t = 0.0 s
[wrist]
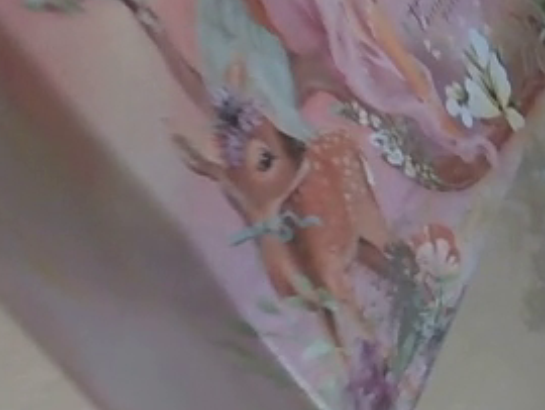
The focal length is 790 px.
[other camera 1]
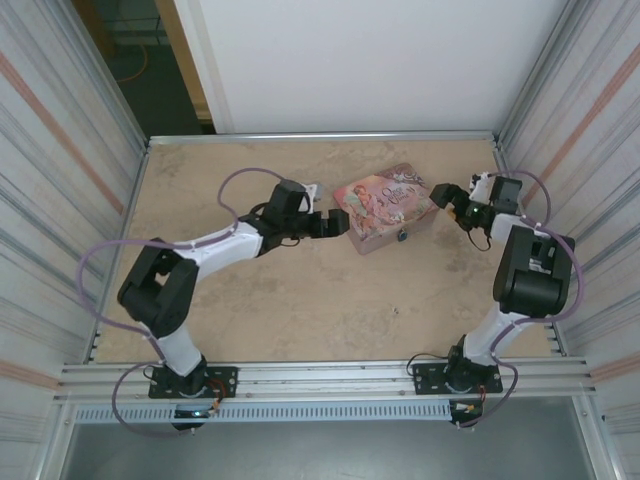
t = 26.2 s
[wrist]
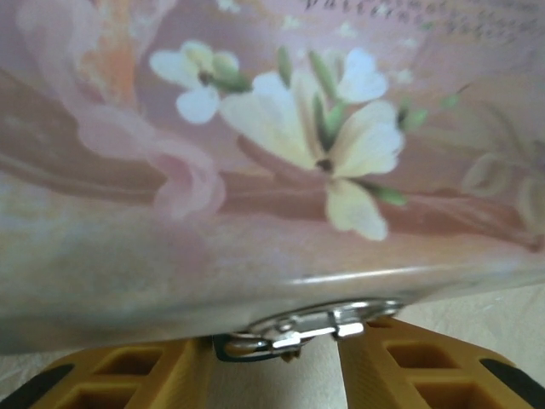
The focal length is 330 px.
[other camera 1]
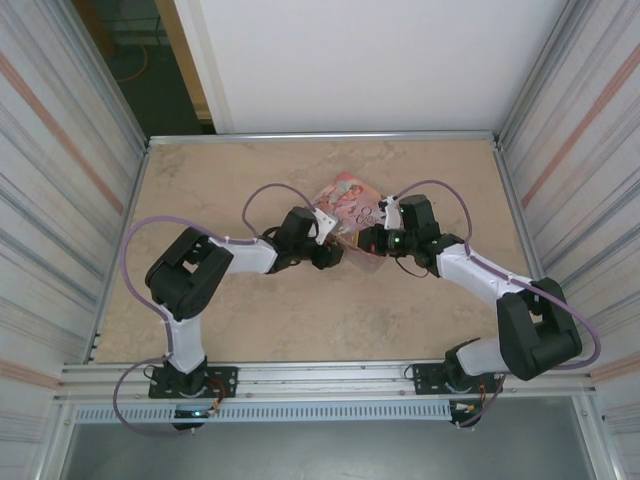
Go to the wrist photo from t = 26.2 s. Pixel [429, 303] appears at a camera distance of 137 mm.
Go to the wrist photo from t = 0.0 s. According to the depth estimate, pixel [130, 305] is 168 mm from the camera.
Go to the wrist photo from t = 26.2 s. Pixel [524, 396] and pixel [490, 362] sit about 9 mm from each other.
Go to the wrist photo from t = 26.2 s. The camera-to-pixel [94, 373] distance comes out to 62 mm.
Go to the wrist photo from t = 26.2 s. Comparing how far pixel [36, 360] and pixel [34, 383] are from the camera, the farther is pixel [36, 360].
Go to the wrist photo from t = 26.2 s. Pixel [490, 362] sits 62 mm from the camera.
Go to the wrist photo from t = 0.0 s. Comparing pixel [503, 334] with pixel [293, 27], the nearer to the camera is pixel [293, 27].
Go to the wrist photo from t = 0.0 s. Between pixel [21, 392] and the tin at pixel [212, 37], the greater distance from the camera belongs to pixel [21, 392].
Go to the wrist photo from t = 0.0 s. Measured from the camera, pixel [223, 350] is 161 mm away.
